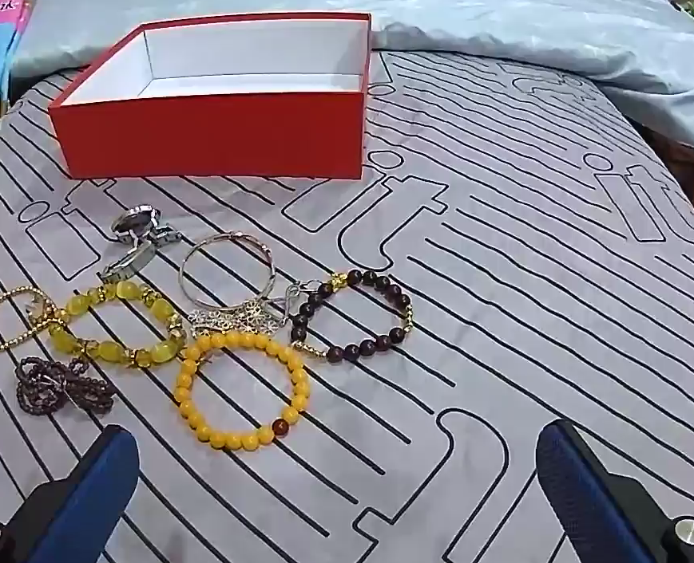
Depth of point (x=89, y=336) from the viewer? I need it in centimeters. A rough figure will do.
~25 centimetres
I'm trying to tell which is farther from the camera, point (x=582, y=415) or point (x=224, y=179).
point (x=224, y=179)
how much behind point (x=482, y=262) is point (x=684, y=72)
I need it in centimeters. A rough figure will do.
~21 centimetres
I want to know how far point (x=421, y=55) is from the camera. I need it in centimeters. A rough figure will do.
~49 centimetres
Is point (x=25, y=159) in excess of 60 centimetres from the lens?
no
